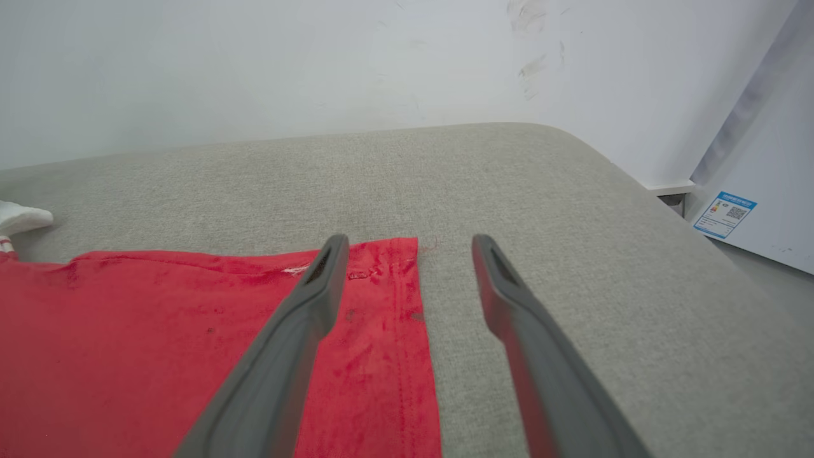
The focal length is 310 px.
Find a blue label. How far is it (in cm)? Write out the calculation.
Position in the image: (725, 215)
Endpoints: (711, 203), (737, 225)
Size in the image = √((737 − 711)² + (225 − 203)²) = 34 px
Actual size ≈ 7.5 cm
Depth = focal length × actual size / size in the image = 310 × 7.5 / 34 = 68.4 cm
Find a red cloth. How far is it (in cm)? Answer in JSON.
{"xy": [159, 331], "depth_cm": 17.1}
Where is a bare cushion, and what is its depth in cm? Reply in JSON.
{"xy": [573, 190], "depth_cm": 28.5}
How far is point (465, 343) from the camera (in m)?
0.17
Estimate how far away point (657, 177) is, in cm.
77.8
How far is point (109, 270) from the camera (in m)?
0.20
